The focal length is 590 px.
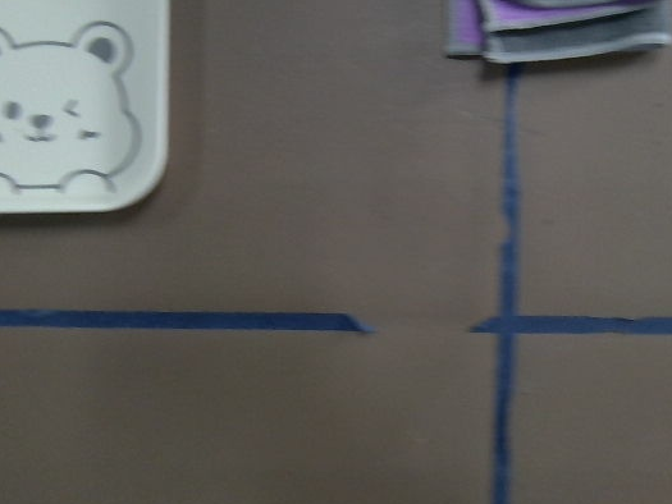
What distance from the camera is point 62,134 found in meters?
0.338

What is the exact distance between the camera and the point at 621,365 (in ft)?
1.058

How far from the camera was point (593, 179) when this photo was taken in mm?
324

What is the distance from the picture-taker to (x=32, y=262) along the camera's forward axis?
13.34 inches

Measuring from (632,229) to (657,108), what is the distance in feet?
0.227

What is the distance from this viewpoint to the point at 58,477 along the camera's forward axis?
336 millimetres

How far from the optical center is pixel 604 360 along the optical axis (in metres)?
0.323

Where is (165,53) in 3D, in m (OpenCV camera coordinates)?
(-0.096, -0.112, 0.334)

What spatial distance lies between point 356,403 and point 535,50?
217mm

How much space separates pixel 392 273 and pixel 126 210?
154 millimetres

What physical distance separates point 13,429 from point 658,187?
1.262 ft

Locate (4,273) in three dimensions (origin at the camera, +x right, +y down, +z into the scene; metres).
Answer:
(-0.188, 0.012, 0.340)

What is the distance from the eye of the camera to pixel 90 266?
0.337 meters

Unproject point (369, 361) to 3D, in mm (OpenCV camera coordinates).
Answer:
(18, 61, 329)

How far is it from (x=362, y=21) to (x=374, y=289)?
152 mm

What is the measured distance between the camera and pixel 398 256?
12.94 inches

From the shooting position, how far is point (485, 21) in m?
0.319

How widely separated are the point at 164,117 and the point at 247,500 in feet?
0.716
